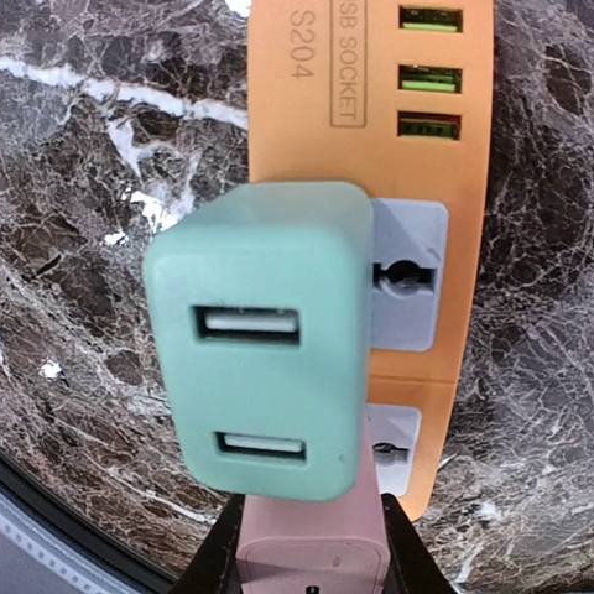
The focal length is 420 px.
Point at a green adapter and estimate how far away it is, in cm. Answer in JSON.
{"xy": [259, 279], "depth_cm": 4.5}
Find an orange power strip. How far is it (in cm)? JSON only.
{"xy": [371, 89], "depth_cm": 7.4}
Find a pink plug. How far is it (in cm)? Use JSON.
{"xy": [301, 547], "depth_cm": 6.7}
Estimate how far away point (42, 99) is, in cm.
11.4
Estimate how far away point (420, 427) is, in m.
0.10
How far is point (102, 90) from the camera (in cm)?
11.1
